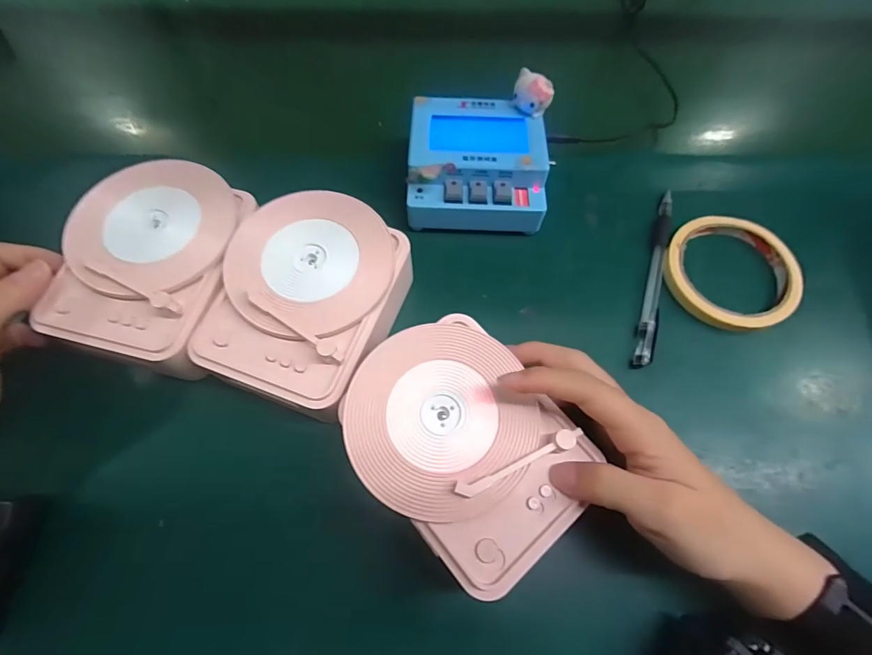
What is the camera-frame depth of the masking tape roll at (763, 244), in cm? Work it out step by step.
Opposite edges: (663, 272), (802, 272)
True size across the line of sight ≈ 10.2 cm
Size in pixels = 802 − 663 = 139 px
Focal length ≈ 400 px
Distance from the camera = focal length × true size / size in pixels = 400 × 10.2 / 139 = 29.4 cm
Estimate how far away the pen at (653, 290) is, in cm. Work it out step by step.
Opposite edges: (669, 190), (641, 368)
True size across the line of sight ≈ 13.3 cm
Size in pixels = √((669 − 641)² + (368 − 190)²) = 180 px
Distance from the camera = focal length × true size / size in pixels = 400 × 13.3 / 180 = 29.6 cm
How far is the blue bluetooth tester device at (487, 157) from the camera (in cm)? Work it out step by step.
Opposite edges: (407, 162), (551, 162)
True size across the line of sight ≈ 11.2 cm
Size in pixels = 551 − 407 = 144 px
Distance from the camera = focal length × true size / size in pixels = 400 × 11.2 / 144 = 31.1 cm
